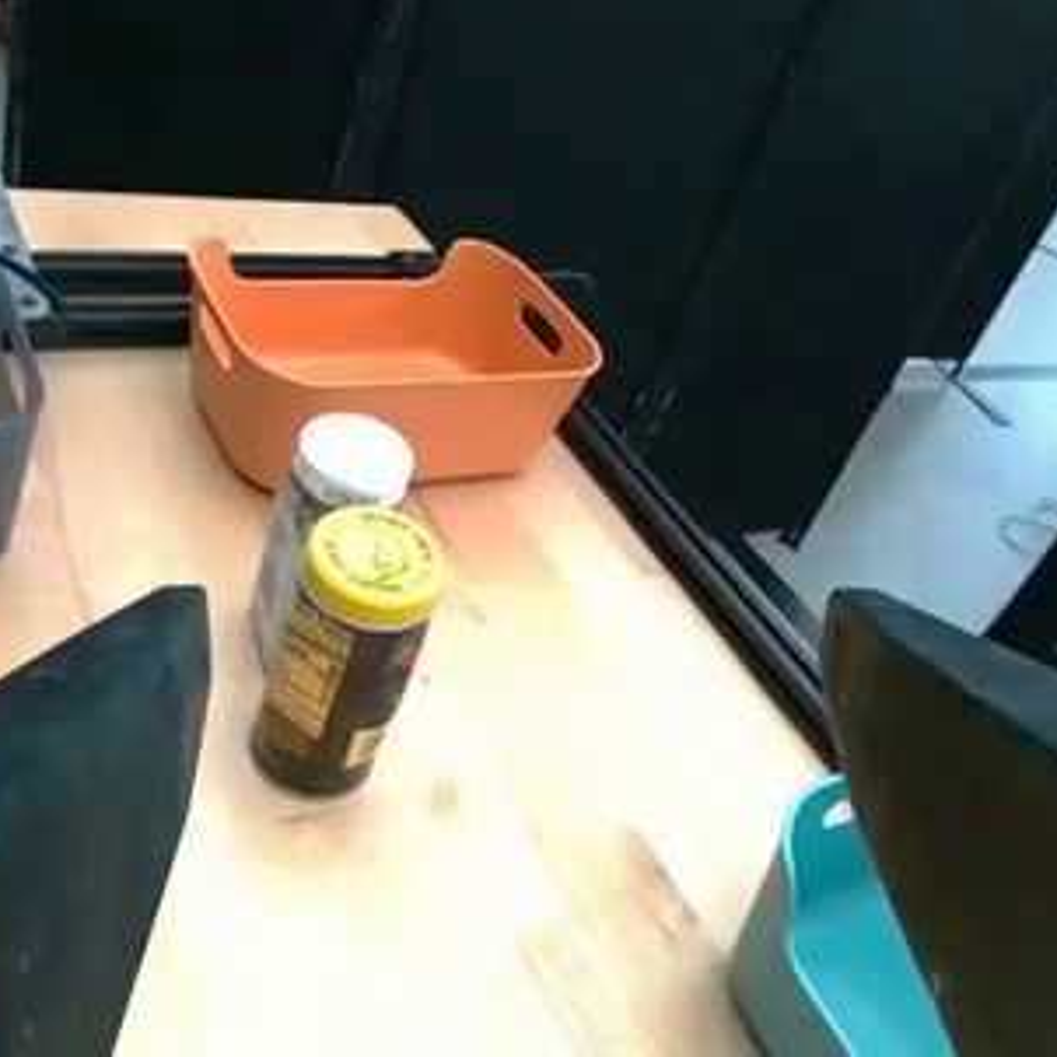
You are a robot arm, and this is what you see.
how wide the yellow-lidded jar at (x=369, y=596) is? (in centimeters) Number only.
4.6
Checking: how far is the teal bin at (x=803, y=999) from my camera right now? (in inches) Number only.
14.1
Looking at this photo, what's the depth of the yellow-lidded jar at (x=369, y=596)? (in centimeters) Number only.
37.2
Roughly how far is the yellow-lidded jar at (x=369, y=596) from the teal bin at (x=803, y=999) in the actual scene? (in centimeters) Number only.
18.8
